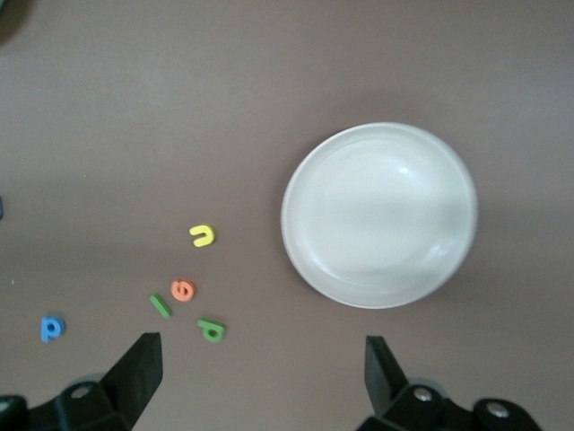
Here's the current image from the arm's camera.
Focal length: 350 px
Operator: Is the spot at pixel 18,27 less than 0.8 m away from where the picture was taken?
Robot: Yes.
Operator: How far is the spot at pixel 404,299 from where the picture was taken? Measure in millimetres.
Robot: 381 mm.
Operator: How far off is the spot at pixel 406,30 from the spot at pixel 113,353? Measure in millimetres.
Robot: 513 mm.
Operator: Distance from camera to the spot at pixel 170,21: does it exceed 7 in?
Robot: Yes.
